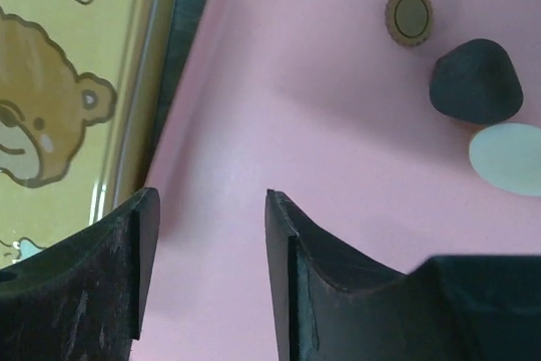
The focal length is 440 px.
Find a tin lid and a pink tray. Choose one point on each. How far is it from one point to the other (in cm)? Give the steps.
Tin lid: pixel (408, 6), depth ≈ 17.6 cm
Pink tray: pixel (305, 117), depth ≈ 20.8 cm
Difference across the image ≈ 5.7 cm
Depth difference = 20.8 - 17.6 = 3.2 cm
Straight-line distance = √(difference across the image² + depth difference²) = √(5.7² + 3.2²) = 6.5 cm
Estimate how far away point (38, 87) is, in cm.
17.8
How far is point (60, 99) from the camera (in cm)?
17.6
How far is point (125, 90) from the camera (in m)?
0.168
